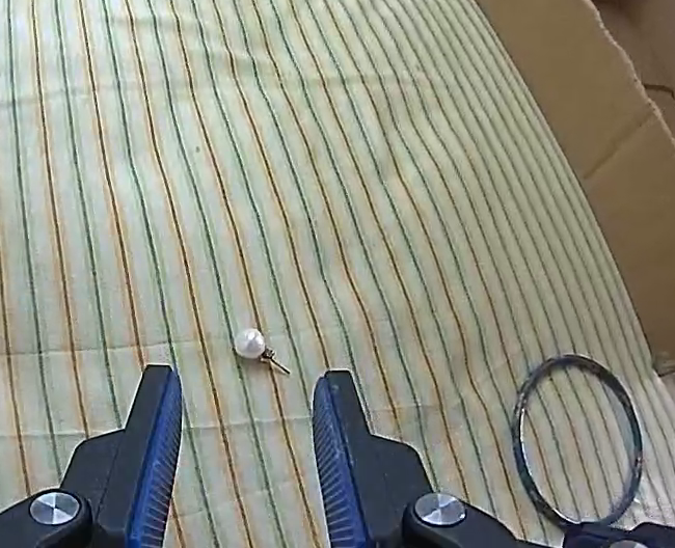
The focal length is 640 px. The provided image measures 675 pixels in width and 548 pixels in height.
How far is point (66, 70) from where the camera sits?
0.642ft

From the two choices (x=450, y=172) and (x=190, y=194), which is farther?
(x=450, y=172)

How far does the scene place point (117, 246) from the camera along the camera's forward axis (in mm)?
178

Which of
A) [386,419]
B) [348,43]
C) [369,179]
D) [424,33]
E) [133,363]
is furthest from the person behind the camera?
[424,33]

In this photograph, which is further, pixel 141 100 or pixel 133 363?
pixel 141 100

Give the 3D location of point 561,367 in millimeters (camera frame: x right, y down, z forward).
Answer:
(87, 37, 235)

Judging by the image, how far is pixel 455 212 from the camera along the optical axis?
241 millimetres

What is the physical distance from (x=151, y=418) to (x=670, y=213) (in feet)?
0.745

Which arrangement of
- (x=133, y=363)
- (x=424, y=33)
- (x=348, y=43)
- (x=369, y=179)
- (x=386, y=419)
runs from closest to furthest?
(x=133, y=363)
(x=386, y=419)
(x=369, y=179)
(x=348, y=43)
(x=424, y=33)

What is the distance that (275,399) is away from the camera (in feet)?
0.591

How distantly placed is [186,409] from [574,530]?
0.134 meters

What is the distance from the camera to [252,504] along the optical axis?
0.542 ft

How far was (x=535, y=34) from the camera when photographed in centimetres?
29.0

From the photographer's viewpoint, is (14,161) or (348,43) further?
(348,43)

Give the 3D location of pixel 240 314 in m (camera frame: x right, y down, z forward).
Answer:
(-0.028, 0.012, 0.186)

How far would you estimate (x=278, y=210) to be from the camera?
208 millimetres

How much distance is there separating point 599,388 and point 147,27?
22.4 centimetres

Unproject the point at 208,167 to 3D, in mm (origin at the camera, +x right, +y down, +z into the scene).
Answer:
(-42, -35, 205)

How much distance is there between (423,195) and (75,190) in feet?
0.411

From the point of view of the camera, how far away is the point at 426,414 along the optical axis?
20.1 centimetres

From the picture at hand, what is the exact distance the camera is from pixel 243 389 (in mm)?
177

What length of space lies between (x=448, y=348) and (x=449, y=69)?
0.449ft

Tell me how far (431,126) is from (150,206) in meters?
0.127
